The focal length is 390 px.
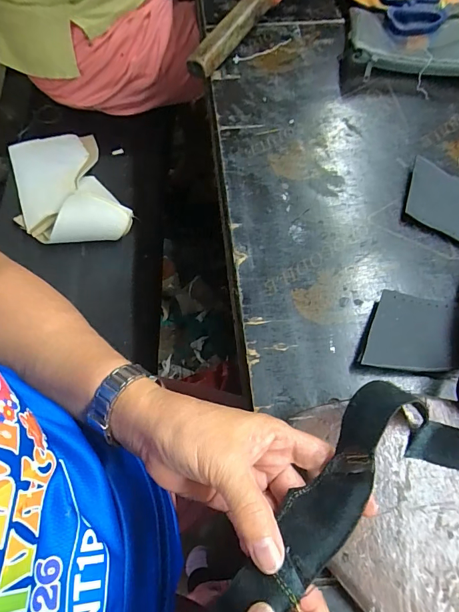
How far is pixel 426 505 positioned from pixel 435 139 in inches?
14.75

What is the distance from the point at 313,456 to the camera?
23.9 centimetres

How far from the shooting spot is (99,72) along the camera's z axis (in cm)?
66.9

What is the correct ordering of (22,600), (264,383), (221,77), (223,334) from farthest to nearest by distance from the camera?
1. (223,334)
2. (221,77)
3. (264,383)
4. (22,600)

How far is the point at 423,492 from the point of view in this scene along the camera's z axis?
266 mm

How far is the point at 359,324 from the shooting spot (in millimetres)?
343

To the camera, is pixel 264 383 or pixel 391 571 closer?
pixel 391 571

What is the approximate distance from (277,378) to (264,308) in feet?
0.212

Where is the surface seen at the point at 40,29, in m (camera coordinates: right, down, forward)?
(-0.289, -0.418, 0.634)

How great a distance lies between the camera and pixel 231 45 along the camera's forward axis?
48.0 cm

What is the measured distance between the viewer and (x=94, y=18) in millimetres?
619

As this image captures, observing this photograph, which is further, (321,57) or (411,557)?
(321,57)

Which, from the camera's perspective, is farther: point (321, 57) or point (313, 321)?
point (321, 57)

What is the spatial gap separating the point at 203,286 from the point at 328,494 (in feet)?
3.105

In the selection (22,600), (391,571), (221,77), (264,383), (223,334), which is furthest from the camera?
(223,334)

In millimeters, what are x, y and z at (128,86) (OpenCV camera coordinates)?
(-170, -365, 689)

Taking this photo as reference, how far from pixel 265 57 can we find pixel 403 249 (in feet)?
0.968

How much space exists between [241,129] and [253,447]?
1.149 feet

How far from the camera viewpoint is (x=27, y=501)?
0.187 m

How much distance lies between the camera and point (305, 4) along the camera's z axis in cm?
51.8

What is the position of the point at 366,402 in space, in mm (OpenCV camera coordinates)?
(87, 62, 240)

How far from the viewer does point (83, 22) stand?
0.624m

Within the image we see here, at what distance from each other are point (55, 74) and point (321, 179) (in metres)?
0.524
